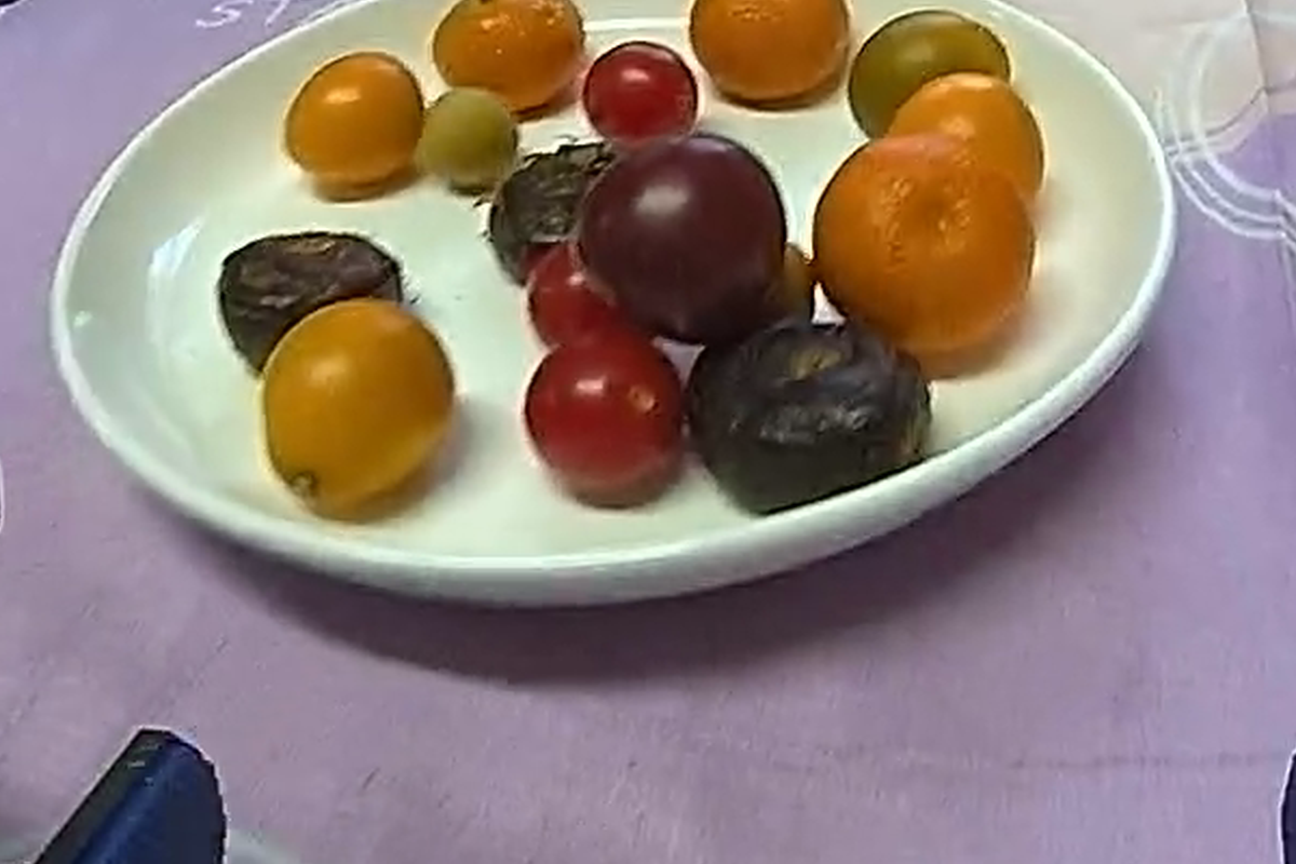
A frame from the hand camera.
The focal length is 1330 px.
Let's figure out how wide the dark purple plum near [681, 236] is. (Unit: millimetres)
38 millimetres
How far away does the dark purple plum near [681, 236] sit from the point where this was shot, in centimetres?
24.0 centimetres
